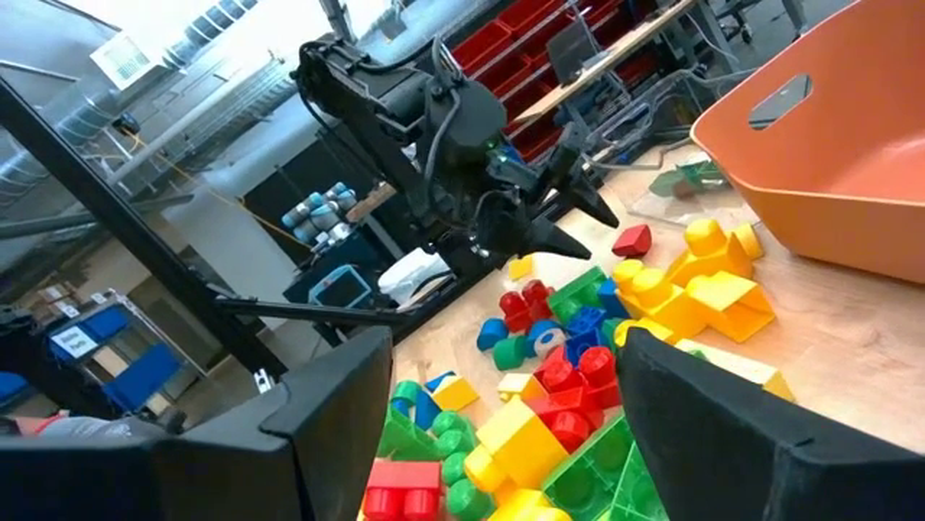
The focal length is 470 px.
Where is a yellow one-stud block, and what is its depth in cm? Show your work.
Pixel: (727, 295)
Endpoints: (711, 276), (752, 333)
Size in pixels = sqrt((752 - 711)^2 + (333 - 276)^2) = 70 px
Physical size: about 4.7 cm
Depth = focal length * physical size / size in pixels = 470 * 4.7 / 70 = 31.6 cm
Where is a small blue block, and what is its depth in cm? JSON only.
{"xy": [493, 333], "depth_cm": 54.5}
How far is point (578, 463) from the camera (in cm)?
27.8
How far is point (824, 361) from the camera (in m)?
0.272
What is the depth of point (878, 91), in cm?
35.8
